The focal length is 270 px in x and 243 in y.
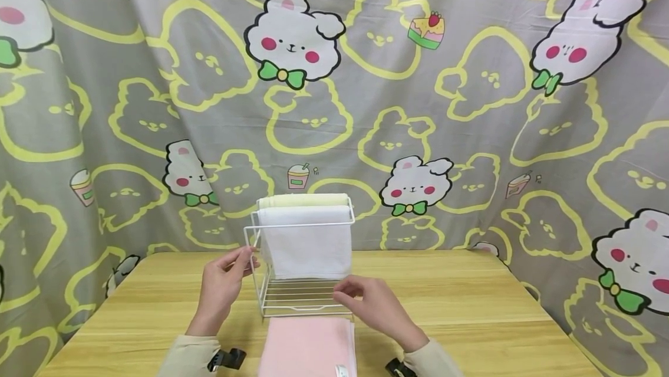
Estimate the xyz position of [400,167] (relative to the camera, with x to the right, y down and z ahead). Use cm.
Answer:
(17.6, -6.1, 72.3)

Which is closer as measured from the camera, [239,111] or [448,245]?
[239,111]

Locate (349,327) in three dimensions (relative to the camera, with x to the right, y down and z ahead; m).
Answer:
(0.031, 0.309, 0.540)

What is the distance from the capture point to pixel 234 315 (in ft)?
1.932

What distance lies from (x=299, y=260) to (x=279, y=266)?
1.88 inches

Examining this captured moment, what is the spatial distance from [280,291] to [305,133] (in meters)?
0.424

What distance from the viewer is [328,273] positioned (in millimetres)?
566

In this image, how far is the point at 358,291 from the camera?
488 mm

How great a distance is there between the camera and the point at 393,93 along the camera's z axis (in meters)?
0.655

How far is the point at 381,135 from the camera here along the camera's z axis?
688 mm

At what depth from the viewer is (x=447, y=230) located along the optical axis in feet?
2.606

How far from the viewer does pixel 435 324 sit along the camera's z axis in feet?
1.893

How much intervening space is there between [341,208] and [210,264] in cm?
24.7

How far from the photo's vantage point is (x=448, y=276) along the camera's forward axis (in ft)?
2.340

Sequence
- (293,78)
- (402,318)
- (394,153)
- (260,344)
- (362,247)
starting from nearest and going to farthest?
(402,318), (260,344), (293,78), (394,153), (362,247)

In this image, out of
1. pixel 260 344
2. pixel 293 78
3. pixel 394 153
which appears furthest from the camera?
pixel 394 153

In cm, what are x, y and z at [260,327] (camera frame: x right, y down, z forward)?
(-15.2, 31.9, 56.0)

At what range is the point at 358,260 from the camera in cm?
79.2

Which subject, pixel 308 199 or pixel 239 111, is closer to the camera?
pixel 308 199

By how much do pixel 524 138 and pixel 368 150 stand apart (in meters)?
0.349

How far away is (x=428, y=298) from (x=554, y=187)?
397mm

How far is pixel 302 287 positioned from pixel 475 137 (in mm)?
598

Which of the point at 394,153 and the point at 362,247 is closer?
the point at 394,153
